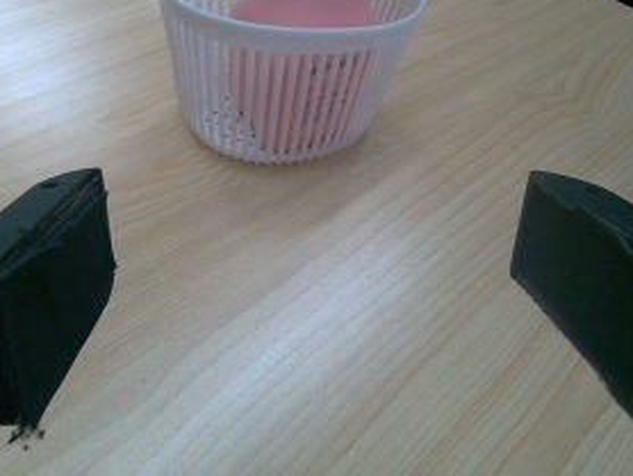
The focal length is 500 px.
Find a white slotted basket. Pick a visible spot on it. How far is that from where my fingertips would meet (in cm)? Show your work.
Where the fingertips would meet: pixel (326, 211), depth ~ 11.2 cm
White slotted basket: pixel (281, 87), depth ~ 25.0 cm
Ahead = object depth - fingertip depth = 25.0 - 11.2 = 13.8 cm
Right of the fingertips ~ -1.1 cm
Down from the fingertips ~ -6.0 cm
Straight-line distance = sqrt(ahead**2 + right**2 + down**2) = sqrt(13.8**2 + (-1.1)**2 + (-6.0)**2) = 15.1 cm
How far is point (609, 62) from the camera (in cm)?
40.7
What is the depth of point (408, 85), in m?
0.364
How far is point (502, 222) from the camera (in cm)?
28.8
